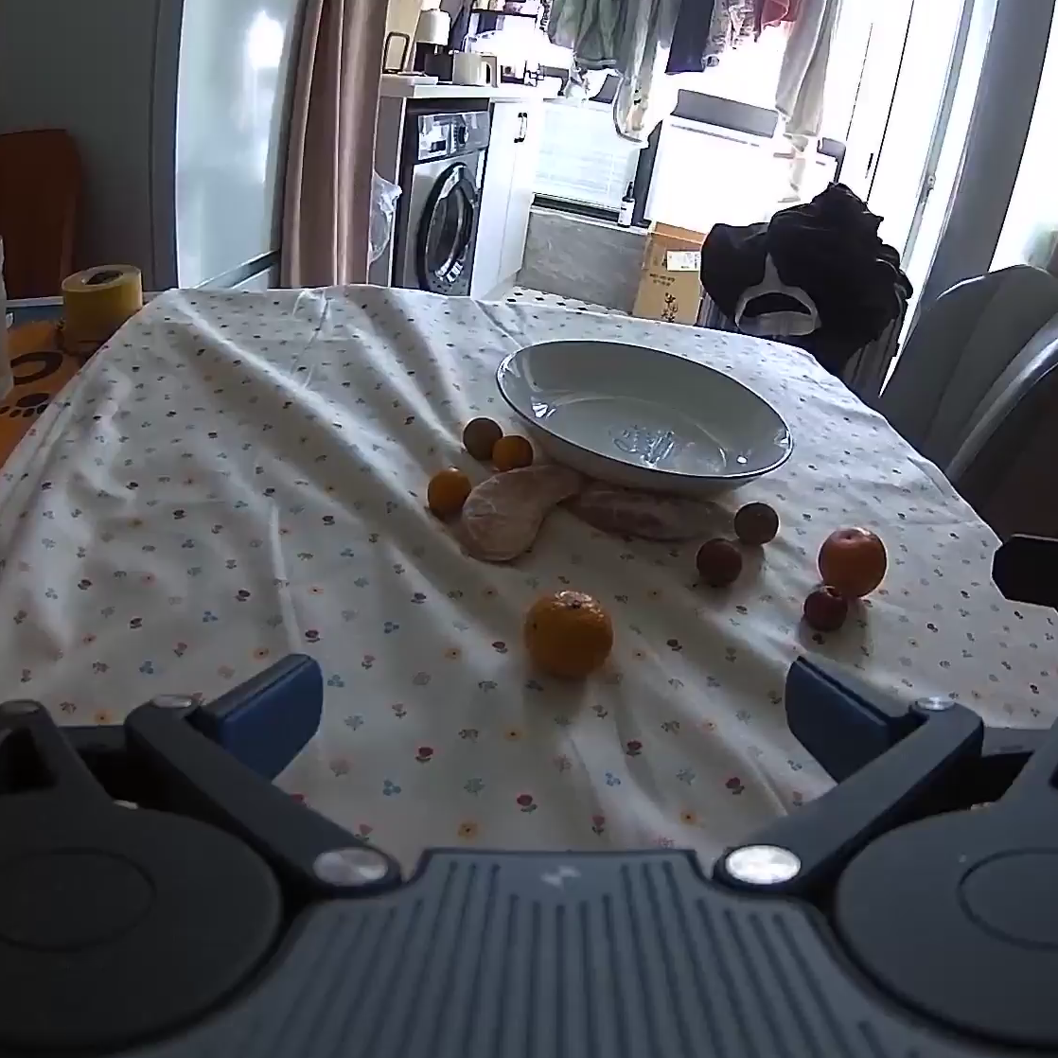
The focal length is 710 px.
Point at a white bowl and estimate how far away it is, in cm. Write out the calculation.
Pixel: (625, 414)
Endpoints: (502, 395), (791, 441)
Size in pixels = √((791 - 502)² + (441 - 395)²) = 293 px
True size ≈ 20.2 cm
Depth = focal length × true size / size in pixels = 710 × 20.2 / 293 = 48.9 cm
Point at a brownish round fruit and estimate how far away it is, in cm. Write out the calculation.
Pixel: (568, 631)
Endpoints: (524, 635), (612, 635)
Size in pixels = 612 - 524 = 88 px
True size ≈ 3.9 cm
Depth = focal length × true size / size in pixels = 710 × 3.9 / 88 = 31.5 cm
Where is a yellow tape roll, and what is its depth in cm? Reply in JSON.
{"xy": [100, 298], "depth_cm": 51.1}
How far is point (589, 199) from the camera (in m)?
2.895
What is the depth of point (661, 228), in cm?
262.8
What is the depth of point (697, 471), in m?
0.472
